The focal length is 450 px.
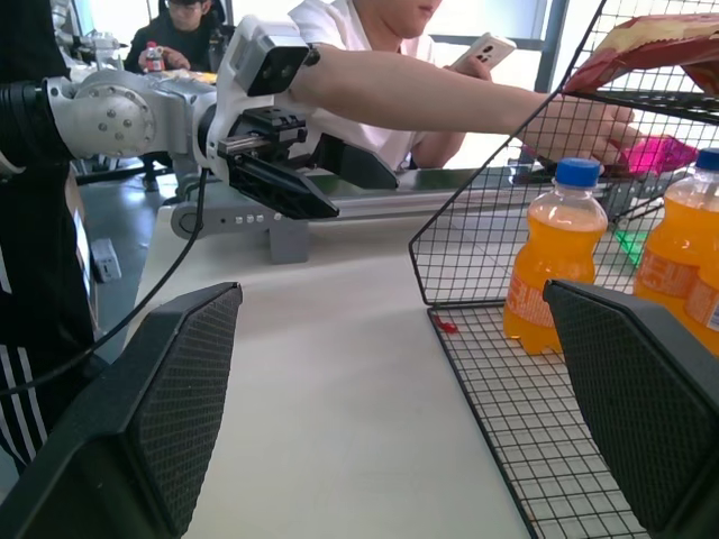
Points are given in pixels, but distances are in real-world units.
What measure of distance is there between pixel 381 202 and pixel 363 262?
2.83 inches

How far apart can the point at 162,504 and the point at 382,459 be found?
0.784 feet

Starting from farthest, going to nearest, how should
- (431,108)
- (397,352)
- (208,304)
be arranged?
1. (431,108)
2. (397,352)
3. (208,304)

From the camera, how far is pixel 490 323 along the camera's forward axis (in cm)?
41.7

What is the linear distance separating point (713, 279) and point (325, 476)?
33.8cm

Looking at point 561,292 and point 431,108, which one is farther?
point 431,108

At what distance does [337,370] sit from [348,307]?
9.0cm

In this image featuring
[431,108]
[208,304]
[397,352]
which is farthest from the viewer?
[431,108]

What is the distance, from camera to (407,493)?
26.0 centimetres

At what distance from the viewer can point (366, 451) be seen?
0.285m

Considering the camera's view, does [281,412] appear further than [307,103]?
No

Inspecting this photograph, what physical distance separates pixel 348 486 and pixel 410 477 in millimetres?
38

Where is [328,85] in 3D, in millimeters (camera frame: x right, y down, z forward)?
(-28, -216, 518)

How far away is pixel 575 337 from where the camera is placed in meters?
0.089

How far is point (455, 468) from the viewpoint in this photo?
10.88 inches

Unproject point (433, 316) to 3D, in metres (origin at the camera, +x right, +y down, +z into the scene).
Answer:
(0.077, 0.045, 0.420)

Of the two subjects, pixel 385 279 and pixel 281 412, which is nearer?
pixel 281 412

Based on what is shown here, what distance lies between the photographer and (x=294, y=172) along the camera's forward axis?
28.6cm

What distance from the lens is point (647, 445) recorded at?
0.221 feet

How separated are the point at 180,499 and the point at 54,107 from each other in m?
0.348

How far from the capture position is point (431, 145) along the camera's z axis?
867mm

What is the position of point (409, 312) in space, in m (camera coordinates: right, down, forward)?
(0.055, 0.042, 0.425)

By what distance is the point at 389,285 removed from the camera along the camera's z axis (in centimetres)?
46.7
